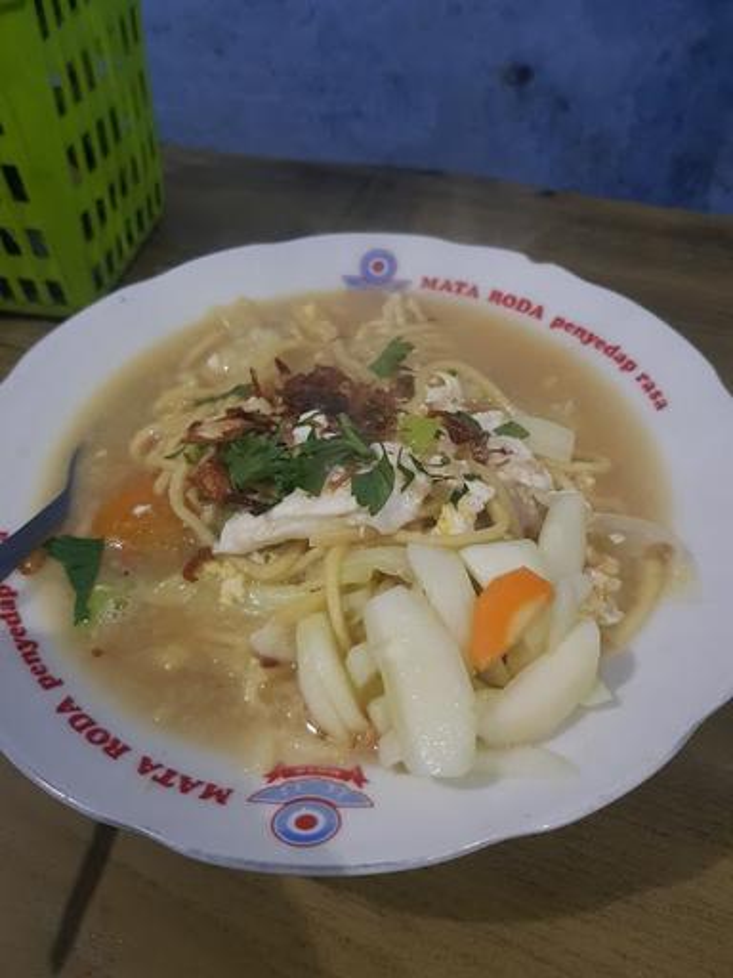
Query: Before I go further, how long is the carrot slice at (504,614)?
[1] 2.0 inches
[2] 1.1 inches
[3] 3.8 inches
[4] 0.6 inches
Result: 2
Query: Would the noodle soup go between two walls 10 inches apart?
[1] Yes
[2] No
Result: 1
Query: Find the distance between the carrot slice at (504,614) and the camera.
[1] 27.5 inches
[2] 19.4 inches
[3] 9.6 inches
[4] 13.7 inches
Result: 4
